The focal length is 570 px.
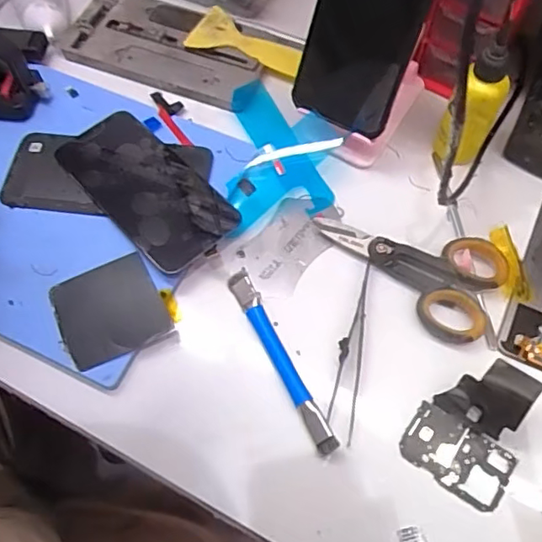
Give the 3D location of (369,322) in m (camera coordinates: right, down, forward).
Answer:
(0.069, 0.036, 0.400)

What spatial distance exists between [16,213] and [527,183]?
402 millimetres

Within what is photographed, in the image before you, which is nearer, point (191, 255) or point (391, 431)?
point (391, 431)

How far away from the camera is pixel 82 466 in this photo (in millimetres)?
1063

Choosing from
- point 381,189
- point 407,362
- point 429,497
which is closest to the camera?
point 429,497

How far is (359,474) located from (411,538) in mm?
46

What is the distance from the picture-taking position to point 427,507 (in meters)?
0.348

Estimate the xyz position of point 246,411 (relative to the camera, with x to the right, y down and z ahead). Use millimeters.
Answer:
(-16, 93, 375)

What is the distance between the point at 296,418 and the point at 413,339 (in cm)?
9.9

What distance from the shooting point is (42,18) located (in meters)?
0.505

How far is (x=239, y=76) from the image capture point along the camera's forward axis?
49.3 centimetres

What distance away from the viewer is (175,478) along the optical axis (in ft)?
1.180

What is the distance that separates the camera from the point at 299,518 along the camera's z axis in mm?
345

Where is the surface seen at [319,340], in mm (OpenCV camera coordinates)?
(33, 48, 393)

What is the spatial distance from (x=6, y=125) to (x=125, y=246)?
16.7 cm

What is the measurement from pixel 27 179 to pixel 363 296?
276 mm

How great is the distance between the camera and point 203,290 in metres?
0.416

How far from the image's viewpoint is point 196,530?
20.29 inches

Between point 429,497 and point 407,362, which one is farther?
point 407,362

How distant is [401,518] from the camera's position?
34.6cm

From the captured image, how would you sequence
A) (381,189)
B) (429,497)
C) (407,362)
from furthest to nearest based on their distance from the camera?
(381,189) > (407,362) > (429,497)

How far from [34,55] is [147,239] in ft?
0.721

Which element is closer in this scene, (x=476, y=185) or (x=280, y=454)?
(x=280, y=454)
